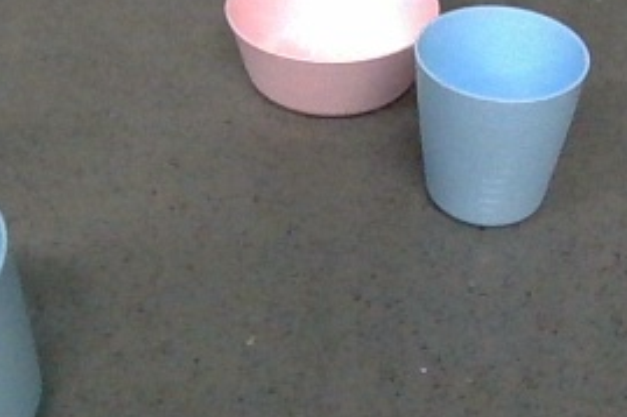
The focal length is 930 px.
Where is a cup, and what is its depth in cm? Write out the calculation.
Position in the image: (499, 73)
Opposite edges: (450, 214), (518, 8)
Size in pixels = √((518 − 450)² + (214 − 8)²) = 217 px
Physical size ≈ 10.3 cm
Depth = focal length × physical size ÷ size in pixels = 930 × 10.3 ÷ 217 = 44.1 cm
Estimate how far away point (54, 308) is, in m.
0.40
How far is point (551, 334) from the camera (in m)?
0.38
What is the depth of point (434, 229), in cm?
43.9
